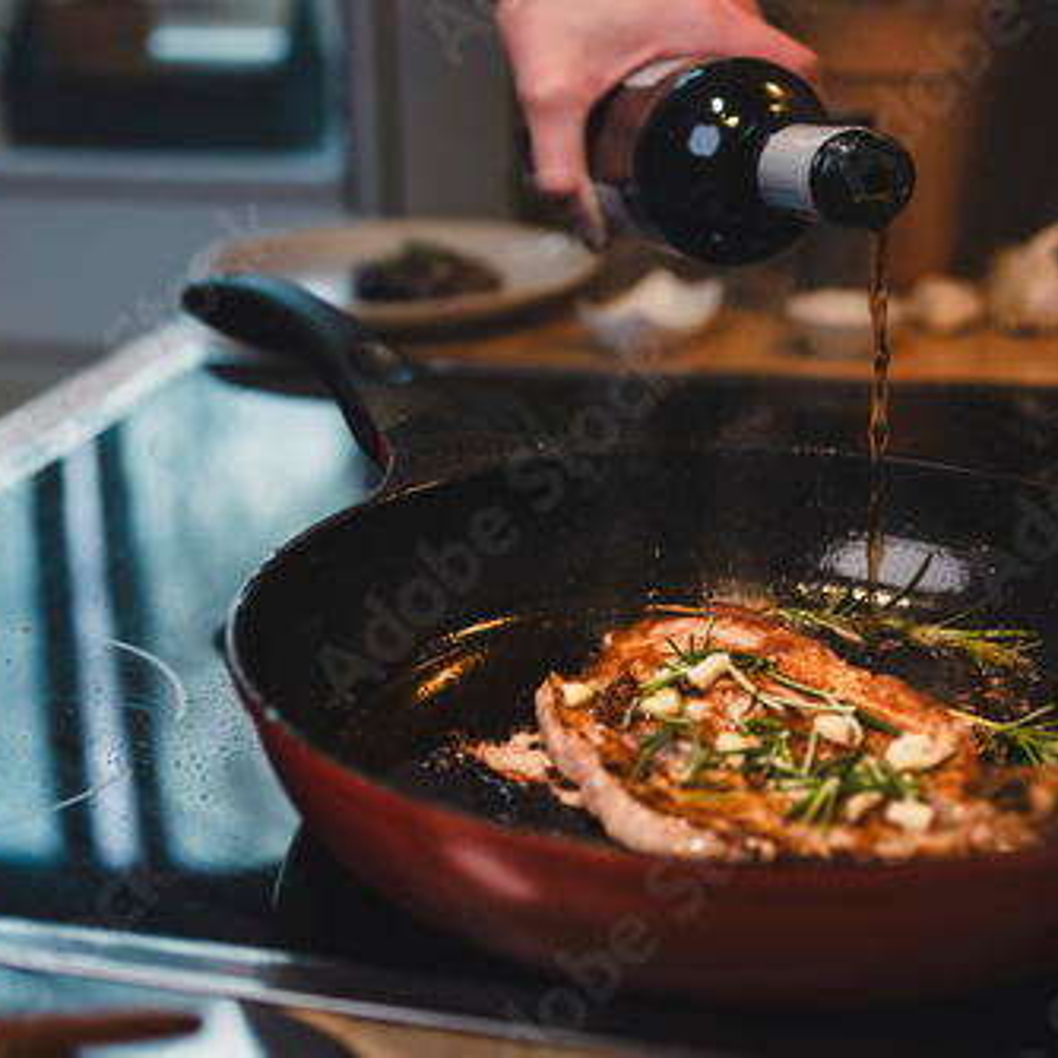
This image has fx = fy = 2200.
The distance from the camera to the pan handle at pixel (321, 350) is 736 mm.
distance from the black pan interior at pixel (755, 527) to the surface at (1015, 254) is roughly 316 mm
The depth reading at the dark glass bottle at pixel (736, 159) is 687 mm.
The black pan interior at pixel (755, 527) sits 697 mm from the camera.
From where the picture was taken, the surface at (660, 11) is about 738 mm away.
